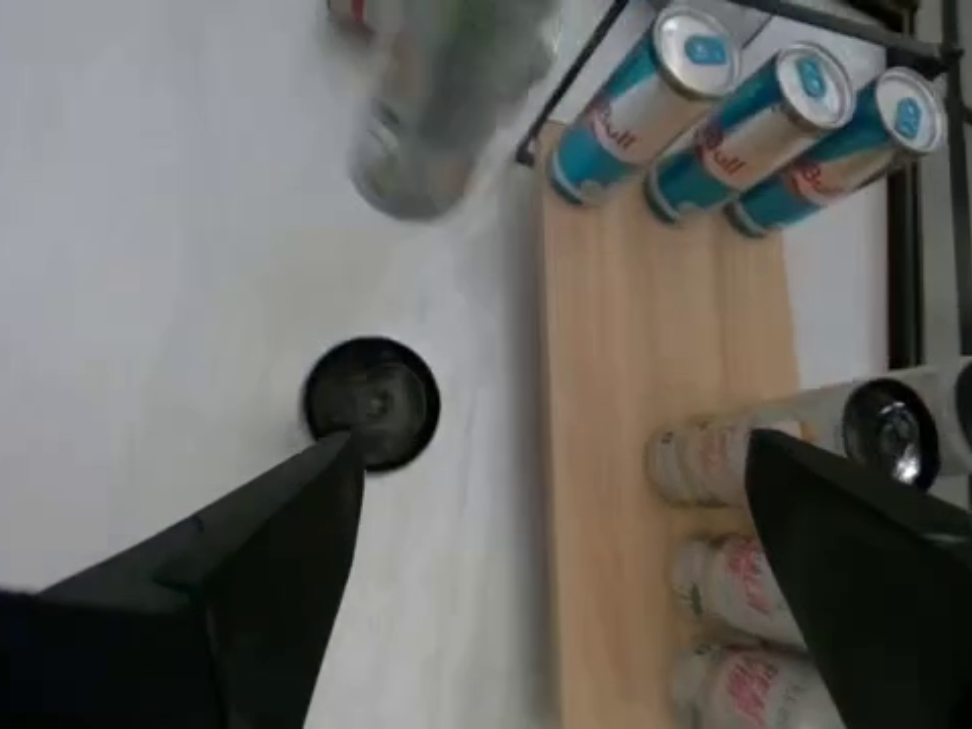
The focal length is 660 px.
Prompt: Need the vertical delta between the gripper's pointing axis and the white can @ (723, 578) in tool coordinates.
A) down 7 in
B) up 7 in
Response: A

Prompt: Up-down offset from the TCP line to the blue-lettered can @ (894, 132), per the wrist camera?
A) down 2 in
B) up 2 in
Response: B

Prompt: How far does the light-brown shelf board @ (665, 296) sit to either side of the jaws?
A) right 4 in
B) left 4 in
Response: A

Prompt: Tell me how much farther the gripper must advance to line up with the light-brown shelf board @ (665, 296).
A) 48 in
B) 31 in
C) 21 in
D) 13 in
Response: D

Prompt: Right or left: which way to slide the gripper toward the white can @ (723, 578)?
A) left
B) right
Response: B

